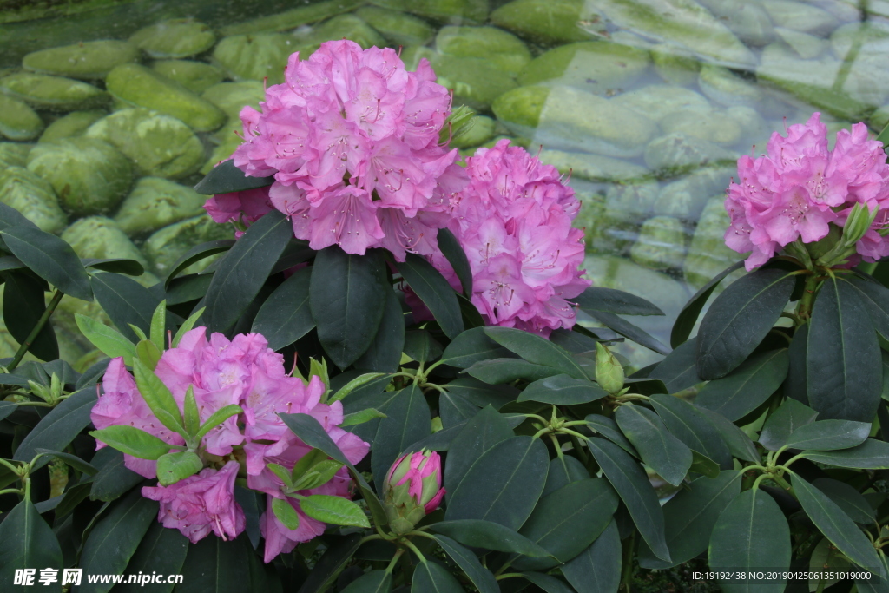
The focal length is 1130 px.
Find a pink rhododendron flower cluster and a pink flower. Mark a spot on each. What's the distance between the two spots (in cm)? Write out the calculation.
Pink rhododendron flower cluster: at (232, 437), depth ~ 59.8 cm
Pink flower: at (350, 152), depth ~ 71.9 cm
Offset across the image ~ 17.5 cm
Depth offset = 71.9 - 59.8 = 12.1 cm
Total distance = sqrt(offset across the image**2 + depth offset**2) = sqrt(17.5**2 + 12.1**2) = 21.3 cm
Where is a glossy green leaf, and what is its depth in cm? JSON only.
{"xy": [633, 492], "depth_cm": 65.9}
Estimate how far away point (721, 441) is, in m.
0.703
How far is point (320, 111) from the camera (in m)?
0.709
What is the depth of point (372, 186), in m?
0.729
